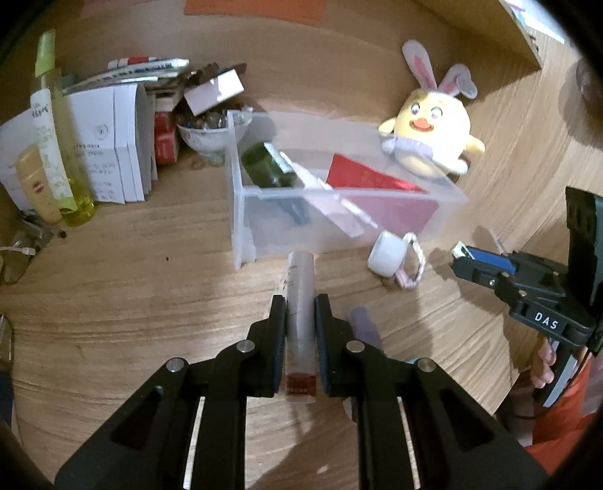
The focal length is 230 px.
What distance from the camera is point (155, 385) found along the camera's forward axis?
53 mm

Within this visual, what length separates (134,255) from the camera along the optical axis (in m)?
0.170

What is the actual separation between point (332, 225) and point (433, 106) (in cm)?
33.1

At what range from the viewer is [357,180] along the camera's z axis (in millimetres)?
249

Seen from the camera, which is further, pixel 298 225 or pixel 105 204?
pixel 105 204

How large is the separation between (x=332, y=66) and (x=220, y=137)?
0.238m

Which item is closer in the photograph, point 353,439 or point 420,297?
point 353,439

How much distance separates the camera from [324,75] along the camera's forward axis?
319 millimetres

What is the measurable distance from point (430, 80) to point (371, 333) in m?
0.464

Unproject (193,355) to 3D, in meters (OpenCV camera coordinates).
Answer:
(-0.074, 0.076, 0.133)

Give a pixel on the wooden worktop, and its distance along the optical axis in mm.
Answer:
(132, 302), 143 mm

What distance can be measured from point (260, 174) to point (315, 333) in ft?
0.540

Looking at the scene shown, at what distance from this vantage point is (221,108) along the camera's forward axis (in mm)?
262

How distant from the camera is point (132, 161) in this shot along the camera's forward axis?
17.4cm

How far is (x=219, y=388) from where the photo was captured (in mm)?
56

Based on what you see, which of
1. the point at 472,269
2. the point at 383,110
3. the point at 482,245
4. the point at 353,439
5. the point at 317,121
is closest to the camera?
the point at 353,439

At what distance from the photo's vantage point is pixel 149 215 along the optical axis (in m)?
0.204

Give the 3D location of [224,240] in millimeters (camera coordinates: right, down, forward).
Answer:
(-71, -4, 206)
